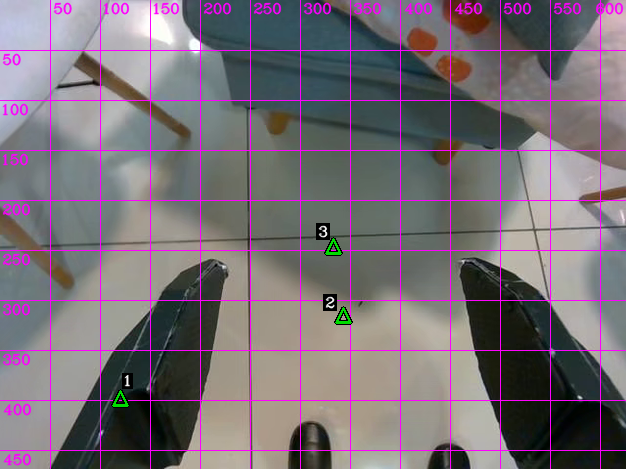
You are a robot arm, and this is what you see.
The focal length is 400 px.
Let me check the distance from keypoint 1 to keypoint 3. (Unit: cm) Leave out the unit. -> 79.7
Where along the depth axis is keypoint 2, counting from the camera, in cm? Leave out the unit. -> 82.1
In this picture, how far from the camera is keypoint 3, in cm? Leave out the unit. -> 85.9
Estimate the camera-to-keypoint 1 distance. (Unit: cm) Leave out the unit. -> 6.5
